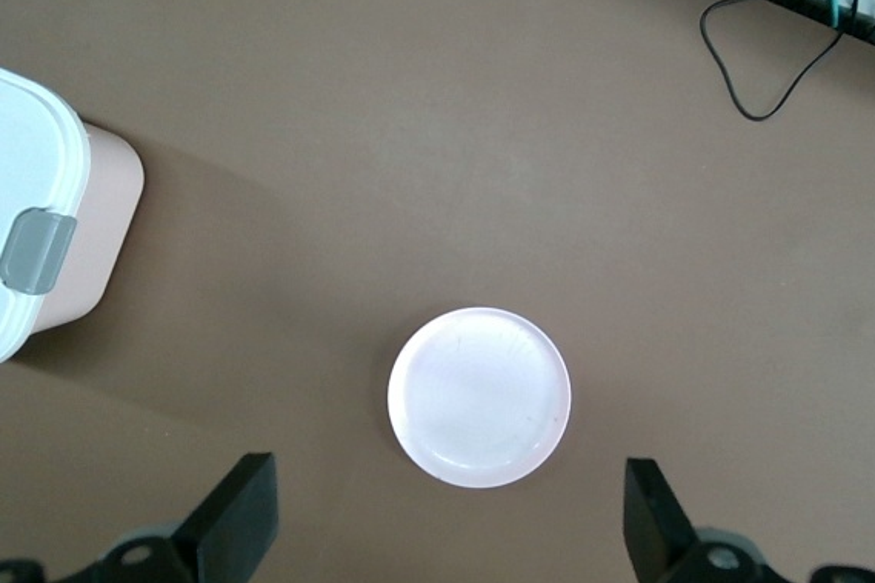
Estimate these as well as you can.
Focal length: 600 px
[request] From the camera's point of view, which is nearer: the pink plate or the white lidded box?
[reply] the white lidded box
